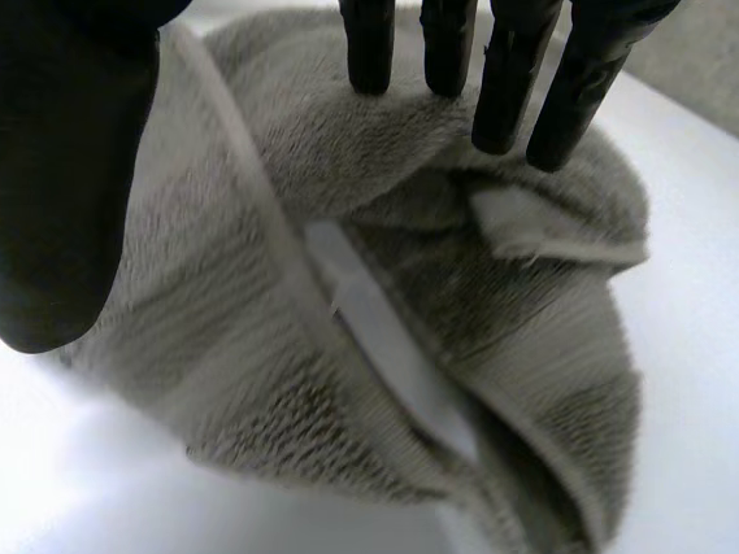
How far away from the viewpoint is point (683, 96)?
1.899 feet

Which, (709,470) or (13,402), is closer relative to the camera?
(13,402)

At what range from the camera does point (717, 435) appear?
1.086 feet

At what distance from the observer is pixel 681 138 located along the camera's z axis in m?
0.526

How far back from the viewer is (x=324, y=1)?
50.2 centimetres

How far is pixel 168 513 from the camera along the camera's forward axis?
241 mm

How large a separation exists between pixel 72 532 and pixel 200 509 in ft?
0.189

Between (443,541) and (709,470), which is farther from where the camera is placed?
(709,470)

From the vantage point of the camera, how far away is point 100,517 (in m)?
0.234

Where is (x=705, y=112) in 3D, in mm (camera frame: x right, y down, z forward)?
(367, -180, 570)

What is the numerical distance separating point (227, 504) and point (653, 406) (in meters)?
0.267

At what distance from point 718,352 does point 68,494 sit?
0.415m

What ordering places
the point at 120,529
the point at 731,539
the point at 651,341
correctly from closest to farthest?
1. the point at 120,529
2. the point at 731,539
3. the point at 651,341

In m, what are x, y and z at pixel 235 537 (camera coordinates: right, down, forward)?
(-0.064, 0.125, 0.242)

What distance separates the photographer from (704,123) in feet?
1.835

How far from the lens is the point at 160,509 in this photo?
0.791ft

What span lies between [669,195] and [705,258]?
0.227ft

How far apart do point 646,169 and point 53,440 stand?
1.647 feet

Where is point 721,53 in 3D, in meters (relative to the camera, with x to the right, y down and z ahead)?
(0.367, -0.233, 0.544)

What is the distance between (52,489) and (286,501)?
111 mm

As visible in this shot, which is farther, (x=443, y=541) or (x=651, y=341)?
(x=651, y=341)

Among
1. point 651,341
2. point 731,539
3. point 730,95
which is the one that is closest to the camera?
point 731,539

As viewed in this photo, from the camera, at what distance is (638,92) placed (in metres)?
0.572
